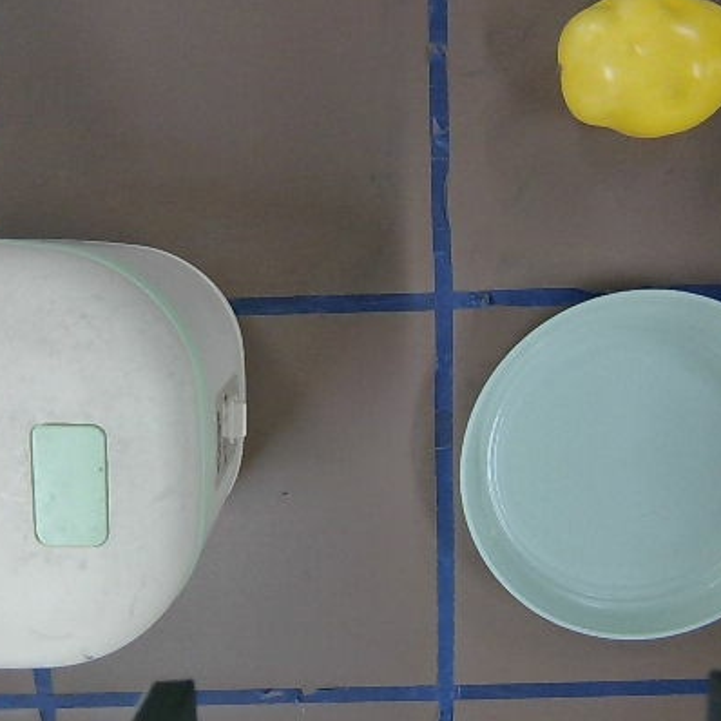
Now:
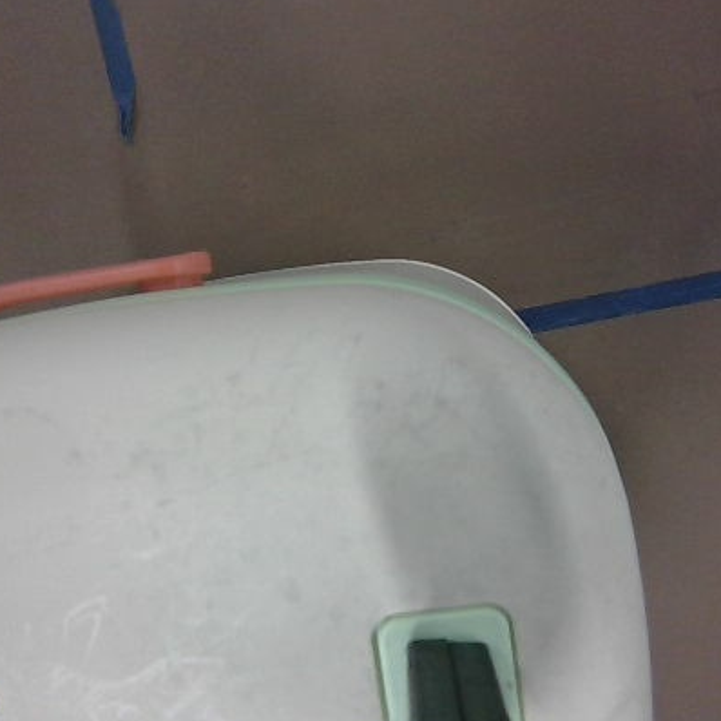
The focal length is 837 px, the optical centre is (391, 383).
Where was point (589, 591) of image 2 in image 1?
[151, 427]
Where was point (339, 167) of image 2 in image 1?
[129, 178]
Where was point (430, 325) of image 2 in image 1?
[87, 276]
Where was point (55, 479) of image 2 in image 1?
out of view
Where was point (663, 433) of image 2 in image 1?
[328, 398]
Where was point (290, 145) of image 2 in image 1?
[97, 156]
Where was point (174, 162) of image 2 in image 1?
[12, 152]
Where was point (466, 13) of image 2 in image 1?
[229, 92]
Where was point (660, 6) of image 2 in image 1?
[355, 114]
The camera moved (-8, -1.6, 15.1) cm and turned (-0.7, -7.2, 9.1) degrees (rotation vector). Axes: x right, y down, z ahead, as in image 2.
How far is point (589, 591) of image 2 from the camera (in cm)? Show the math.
Match in image 1: (151, 427)
Lens distortion: small
Without the rotation = (151, 427) rotated by (0.7, 7.2, -9.1) degrees = (270, 444)
Parallax in x = 270 - 589 = -319 px
Pixels from centre = 270 - 391 = -121 px
Depth = (focal length · move right - pixels from centre · move ahead) / parallax = (837 · (-8) - (-121) · 15.1) / (-319) = (-6696 - (-1827.1)) / (-319) = -4868.9 / (-319) = 15.3 cm
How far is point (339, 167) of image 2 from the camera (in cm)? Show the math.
Match in image 1: (129, 178)
Lens distortion: small
Without the rotation = (129, 178) rotated by (0.7, 7.2, -9.1) degrees = (211, 209)
Parallax in x = 211 - 339 = -128 px
Pixels from centre = 211 - 391 = -180 px
Depth = (focal length · move right - pixels from centre · move ahead) / parallax = (837 · (-8) - (-180) · 15.1) / (-128) = (-6696 - (-2718)) / (-128) = -3978 / (-128) = 31.1 cm
